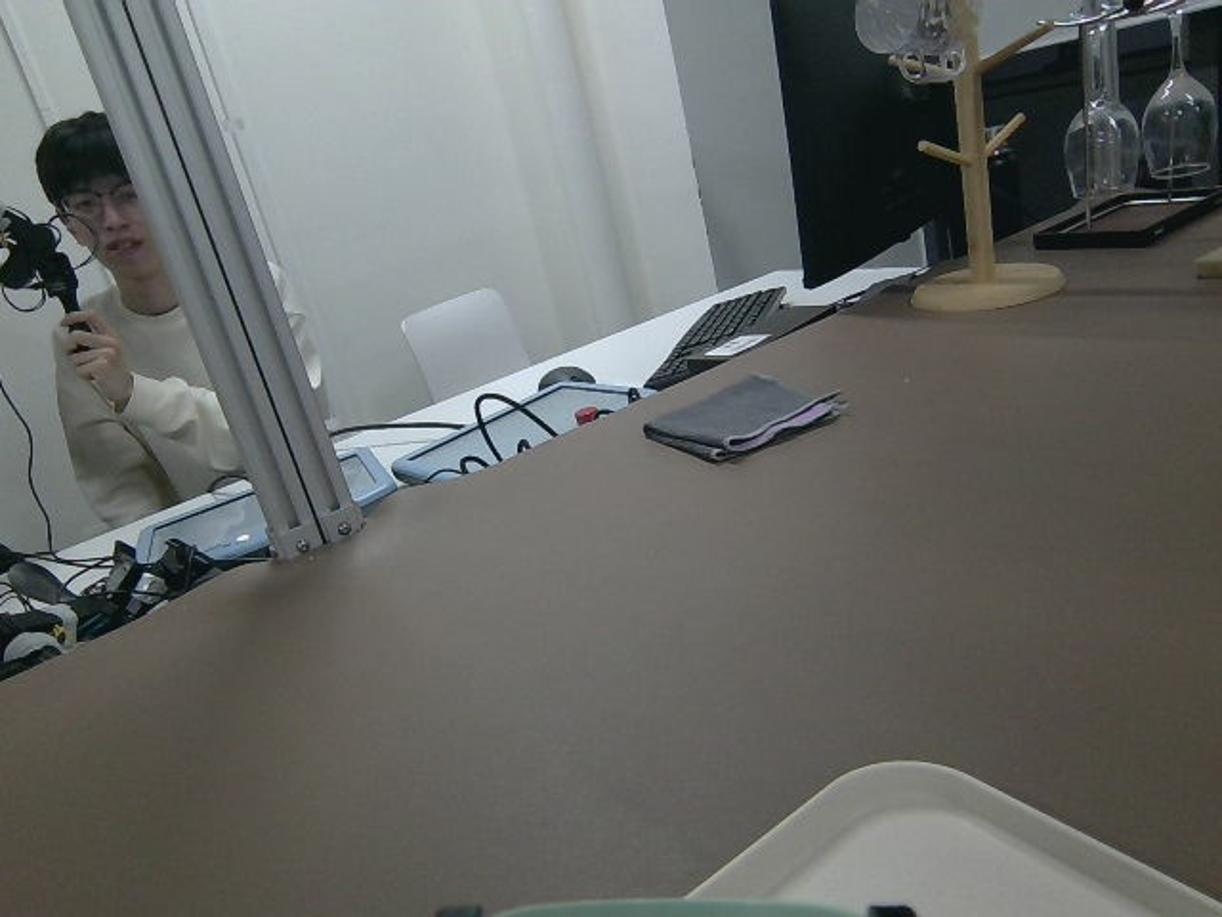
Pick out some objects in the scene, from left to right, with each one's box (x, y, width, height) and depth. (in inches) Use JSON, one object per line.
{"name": "white chair", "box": [401, 288, 130, 113], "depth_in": 91.3}
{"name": "black keyboard", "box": [643, 287, 144, 103], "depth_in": 56.4}
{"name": "gray folded cloth", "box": [643, 374, 201, 88], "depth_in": 28.2}
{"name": "white tray", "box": [689, 762, 533, 155], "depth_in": 11.6}
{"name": "black computer monitor", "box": [771, 0, 191, 288], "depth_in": 40.7}
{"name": "black rack tray", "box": [1033, 187, 189, 61], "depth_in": 41.6}
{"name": "wine glass", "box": [1064, 0, 78, 199], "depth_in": 39.6}
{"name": "wine glass", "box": [1142, 10, 76, 177], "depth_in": 39.8}

